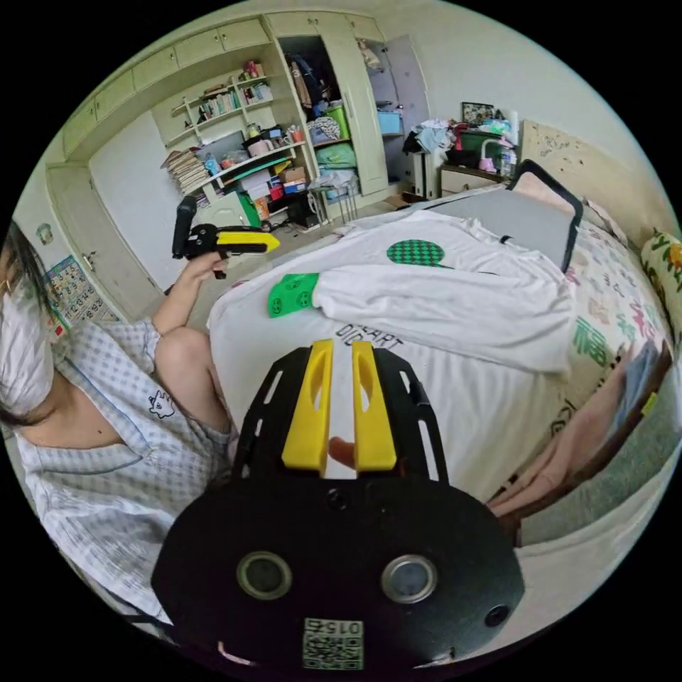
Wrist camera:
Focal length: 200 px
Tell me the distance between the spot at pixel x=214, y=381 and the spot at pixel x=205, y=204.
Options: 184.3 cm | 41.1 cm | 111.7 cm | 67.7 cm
184.3 cm
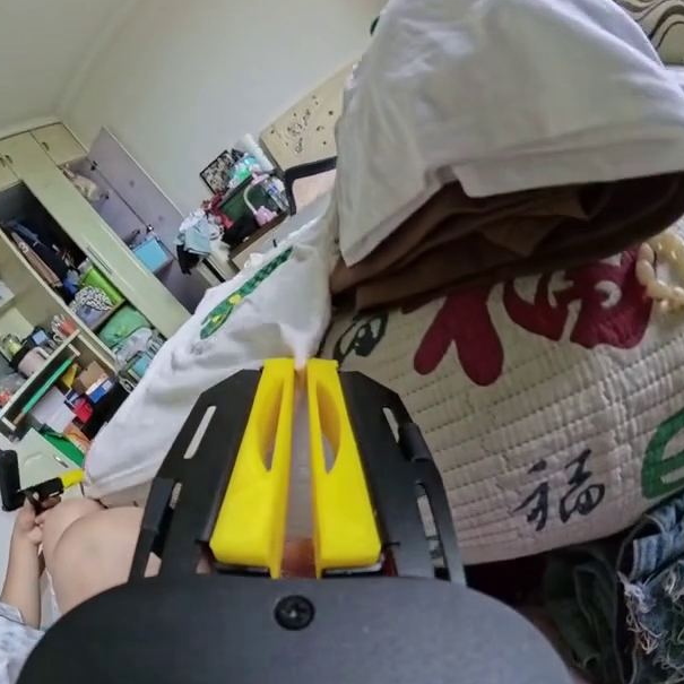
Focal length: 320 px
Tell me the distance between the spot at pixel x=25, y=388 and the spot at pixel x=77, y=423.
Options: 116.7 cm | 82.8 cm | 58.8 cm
58.8 cm
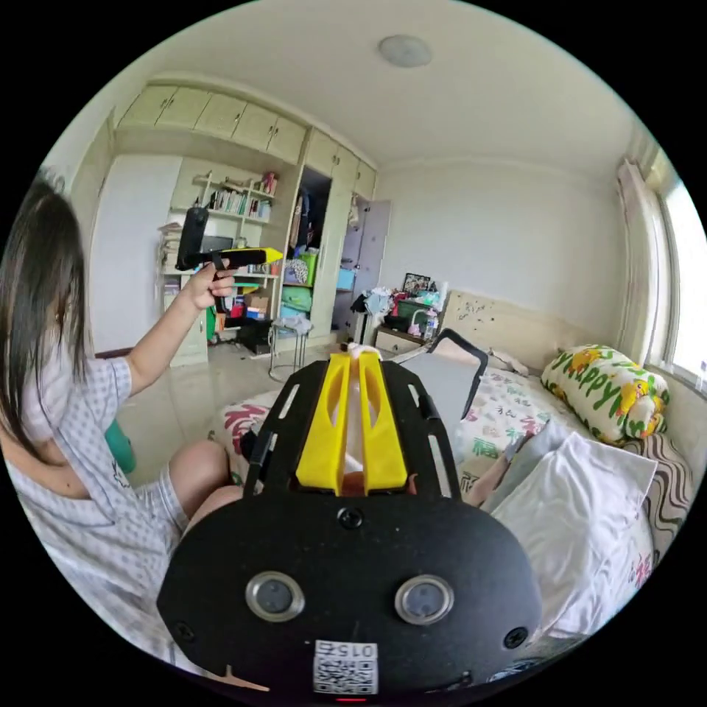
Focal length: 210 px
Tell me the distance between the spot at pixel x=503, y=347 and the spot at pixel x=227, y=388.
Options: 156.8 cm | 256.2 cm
256.2 cm
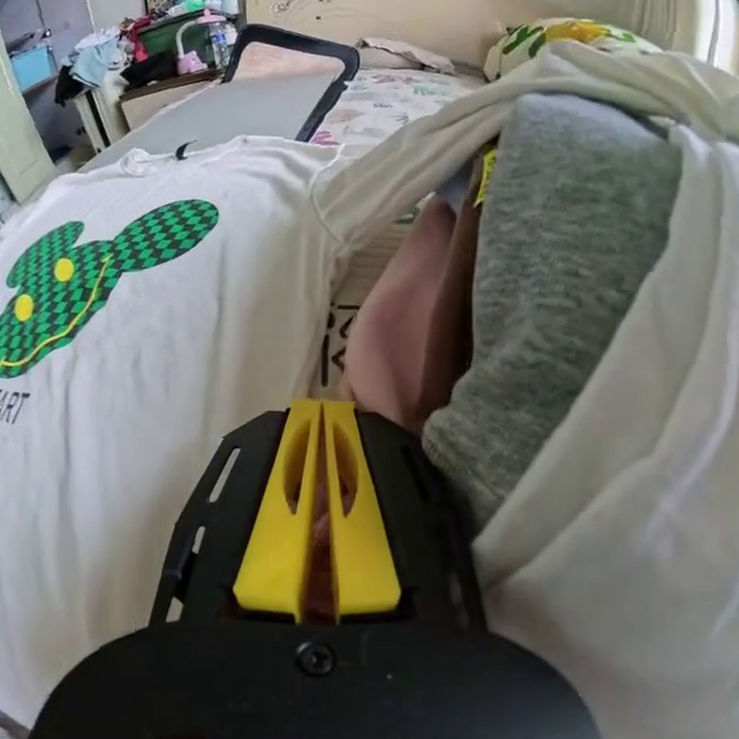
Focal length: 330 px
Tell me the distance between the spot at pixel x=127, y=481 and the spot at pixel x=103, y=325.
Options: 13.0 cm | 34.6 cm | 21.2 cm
13.0 cm
